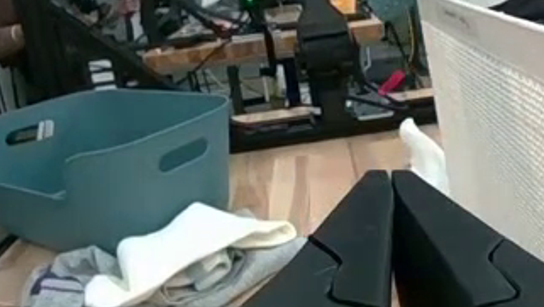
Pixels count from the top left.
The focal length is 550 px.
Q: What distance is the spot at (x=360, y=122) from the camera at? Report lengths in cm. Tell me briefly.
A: The spot at (x=360, y=122) lies at roughly 74.8 cm from the camera.
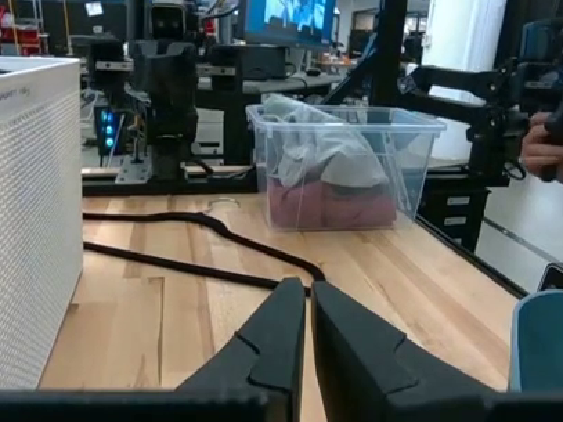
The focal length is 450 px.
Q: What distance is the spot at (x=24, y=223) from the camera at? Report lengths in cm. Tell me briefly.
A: The spot at (x=24, y=223) lies at roughly 27.3 cm from the camera.
